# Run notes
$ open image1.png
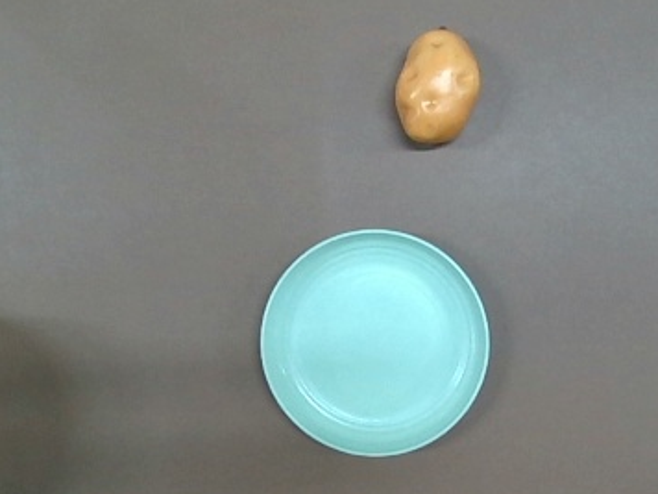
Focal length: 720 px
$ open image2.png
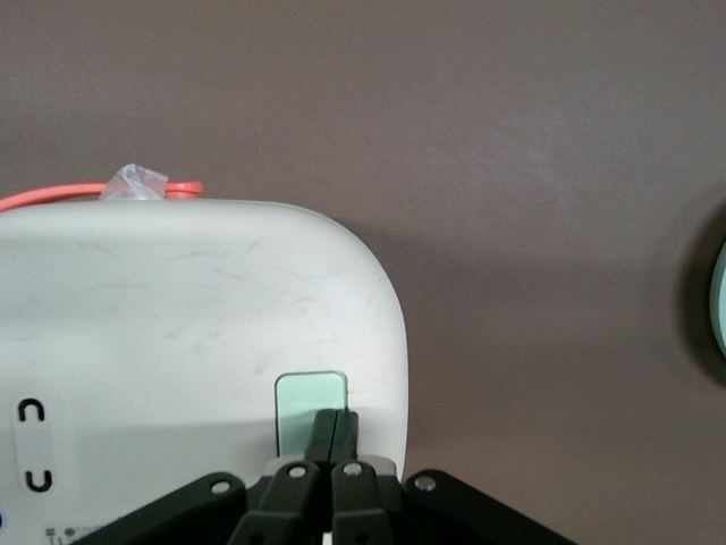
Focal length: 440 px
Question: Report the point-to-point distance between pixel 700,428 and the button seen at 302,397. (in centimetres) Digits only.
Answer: 40.9

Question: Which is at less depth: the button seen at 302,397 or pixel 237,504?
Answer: pixel 237,504

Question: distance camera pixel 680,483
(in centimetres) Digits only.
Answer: 39.5

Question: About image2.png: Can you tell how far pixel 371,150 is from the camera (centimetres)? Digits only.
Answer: 32.3

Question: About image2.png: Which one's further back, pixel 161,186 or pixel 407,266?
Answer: pixel 407,266

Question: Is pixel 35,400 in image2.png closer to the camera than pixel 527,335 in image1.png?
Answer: yes

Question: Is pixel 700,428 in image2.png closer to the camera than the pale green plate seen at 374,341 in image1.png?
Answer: yes

